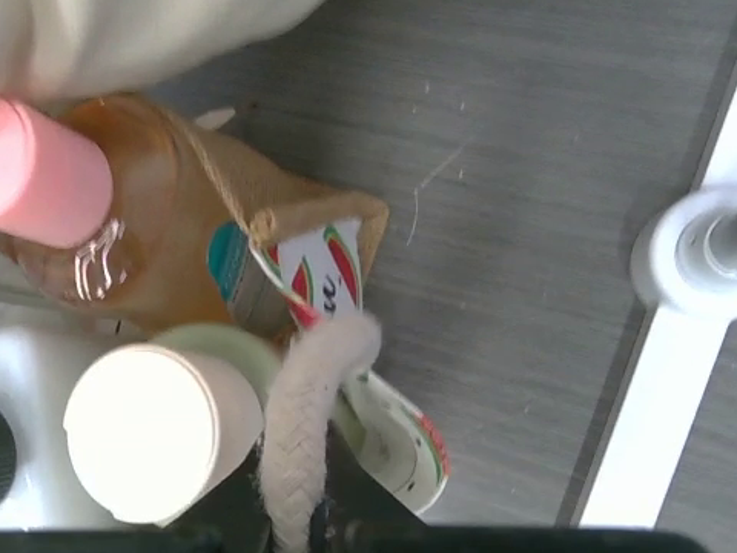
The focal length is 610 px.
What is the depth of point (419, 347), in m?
0.306
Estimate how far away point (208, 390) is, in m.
0.154
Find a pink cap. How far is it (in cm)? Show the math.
Position in the image: (9, 172)
Endpoints: (2, 231), (35, 111)
Size in the image = √((35 - 2)² + (231 - 111)²) = 124 px
True size ≈ 2.8 cm
Depth = focal length × true size / size in the image = 610 × 2.8 / 124 = 13.8 cm
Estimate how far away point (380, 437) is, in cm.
21.3
